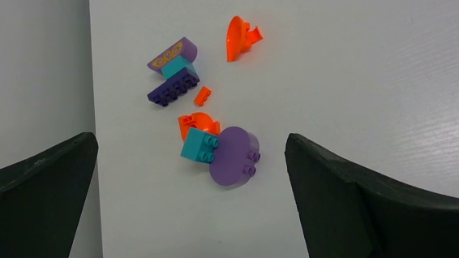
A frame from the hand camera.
The off-center distance of the small orange lego @ (242, 37) from the gripper centerline is 5.4 centimeters to the right.
I need to move sideways to line up with the teal brick @ (200, 144), and the move is 0.5 centimeters to the right.
The along-axis distance from the fingertips to the small orange lego @ (242, 37) works out to 21.8 centimeters.
